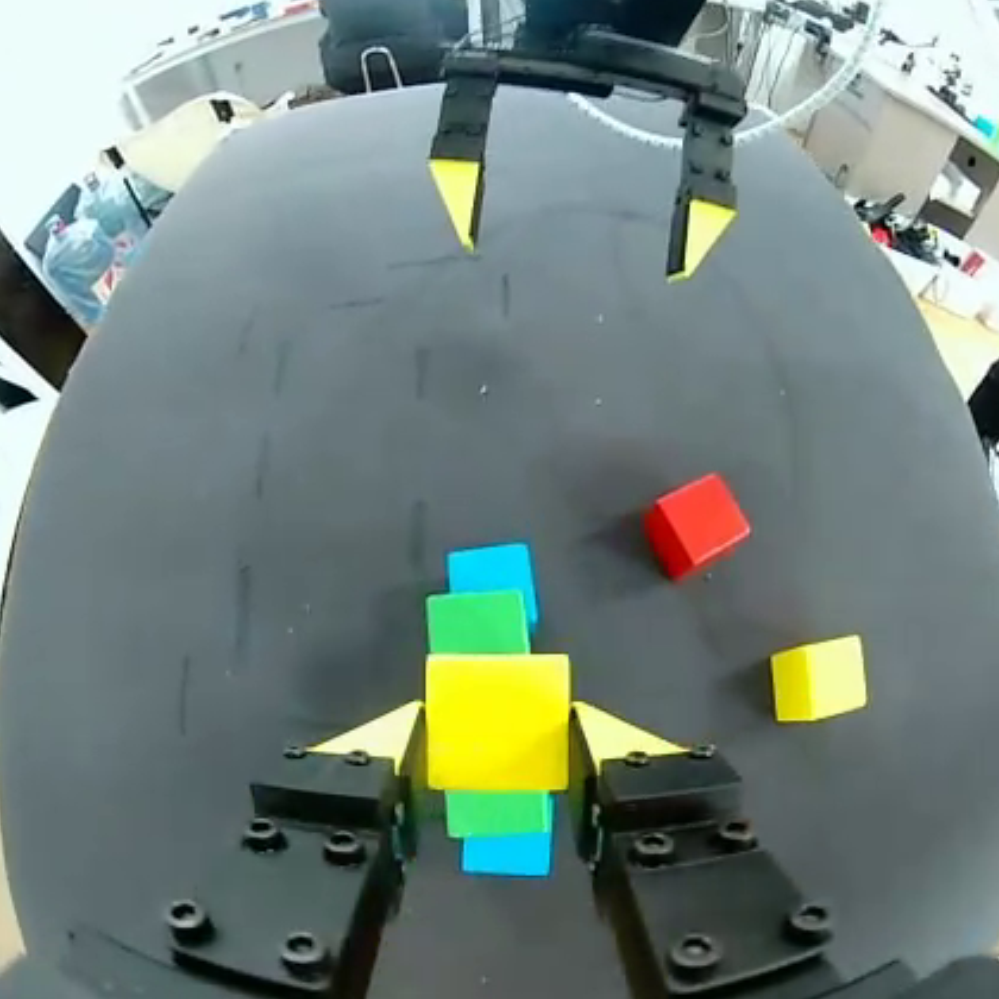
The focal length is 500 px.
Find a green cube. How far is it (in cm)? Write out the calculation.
Position in the image: (465, 621)
Edges: (426, 621), (524, 621)
Size in pixels = 524 - 426 = 98 px
True size ≈ 2.9 cm
Distance from the camera = focal length * true size / size in pixels = 500 * 2.9 / 98 = 14.8 cm
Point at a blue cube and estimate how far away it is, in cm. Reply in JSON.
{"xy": [503, 567], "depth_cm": 18.3}
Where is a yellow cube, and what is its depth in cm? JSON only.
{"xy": [819, 676], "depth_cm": 16.1}
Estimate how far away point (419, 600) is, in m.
0.211
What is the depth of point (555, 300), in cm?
27.0
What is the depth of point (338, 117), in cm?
40.1
